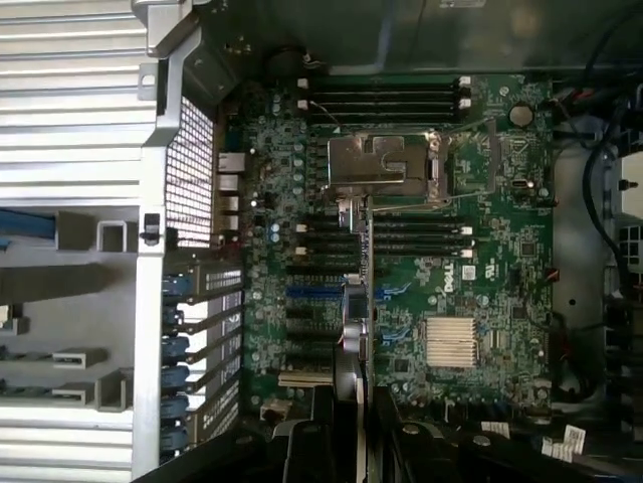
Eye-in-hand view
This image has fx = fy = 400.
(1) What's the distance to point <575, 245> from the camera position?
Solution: 359 millimetres.
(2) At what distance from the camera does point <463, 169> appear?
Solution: 364 millimetres.
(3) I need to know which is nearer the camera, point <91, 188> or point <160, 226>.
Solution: Point <160, 226>.
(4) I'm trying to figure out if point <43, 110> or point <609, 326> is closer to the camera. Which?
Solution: Point <609, 326>.
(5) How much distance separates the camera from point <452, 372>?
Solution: 359 millimetres.
